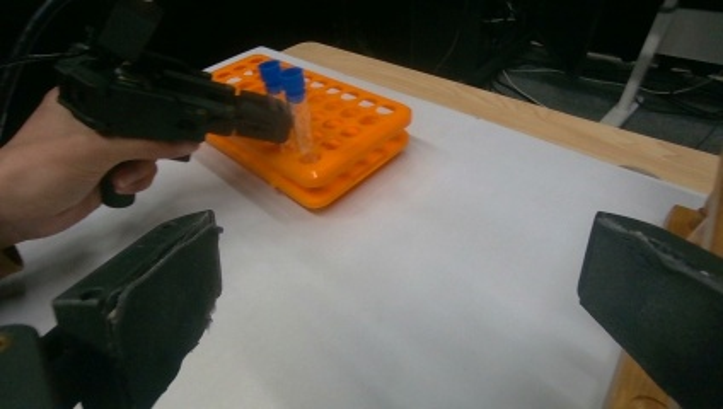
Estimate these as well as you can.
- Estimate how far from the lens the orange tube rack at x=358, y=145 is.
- 29.4 centimeters.
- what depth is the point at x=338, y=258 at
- 27.2 centimeters.
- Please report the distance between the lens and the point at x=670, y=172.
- 33.6 centimeters.
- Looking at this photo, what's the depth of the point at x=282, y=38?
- 139.2 centimeters.
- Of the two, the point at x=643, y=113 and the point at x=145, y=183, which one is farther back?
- The point at x=643, y=113.
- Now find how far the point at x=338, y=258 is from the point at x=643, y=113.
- 169.8 centimeters.
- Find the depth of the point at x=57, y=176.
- 22.5 centimeters.
